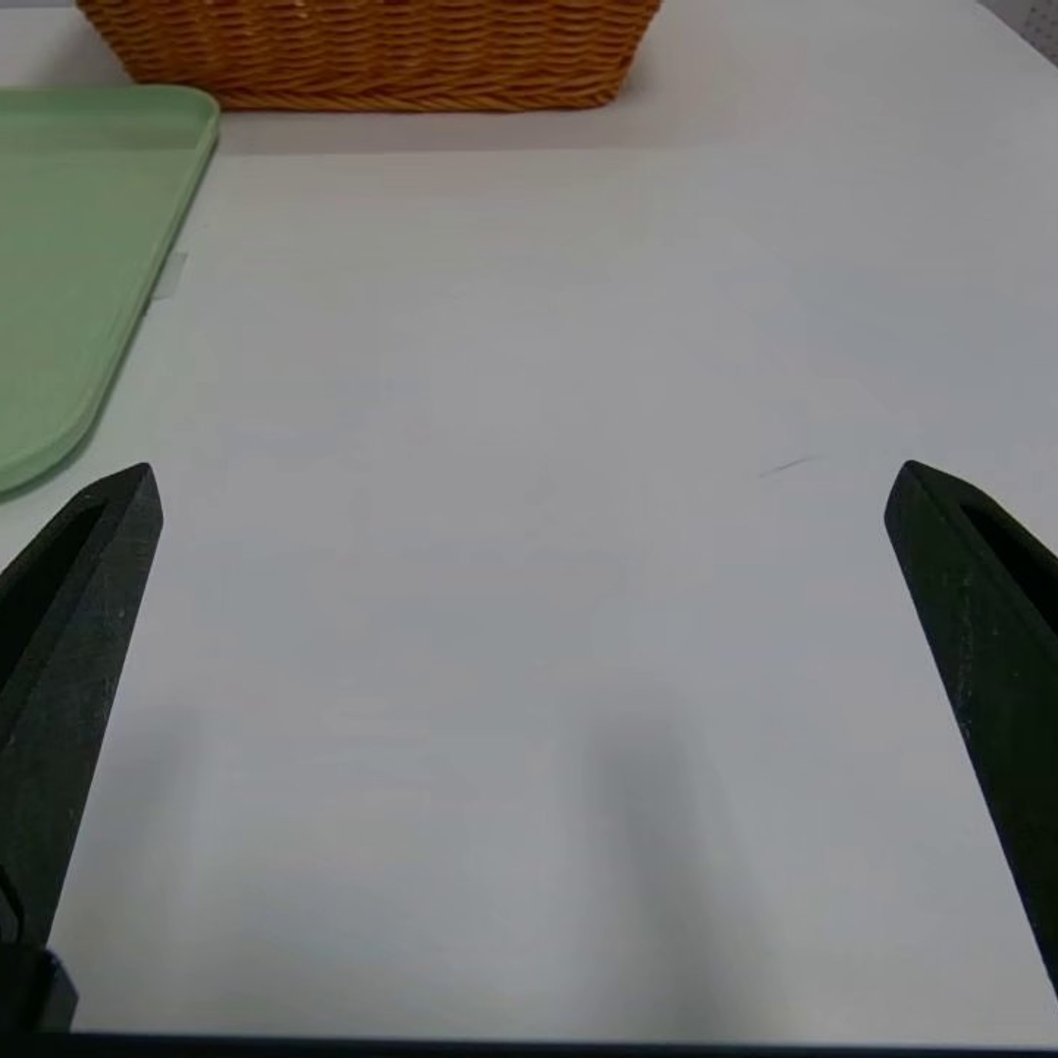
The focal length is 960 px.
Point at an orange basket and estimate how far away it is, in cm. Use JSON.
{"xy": [271, 53], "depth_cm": 41.7}
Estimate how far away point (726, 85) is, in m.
0.455
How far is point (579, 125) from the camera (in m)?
0.424
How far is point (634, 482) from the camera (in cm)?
26.3
